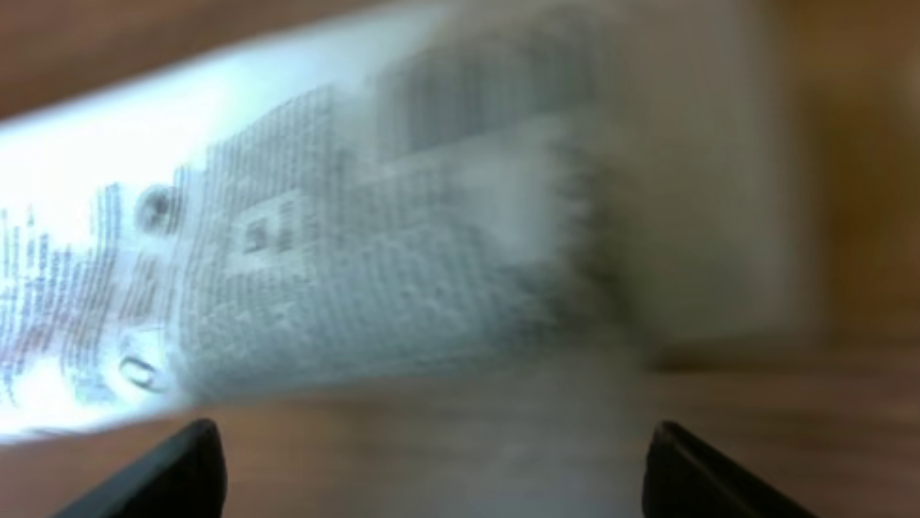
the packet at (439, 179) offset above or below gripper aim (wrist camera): up 1.3 in
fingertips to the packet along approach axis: 1.3 in
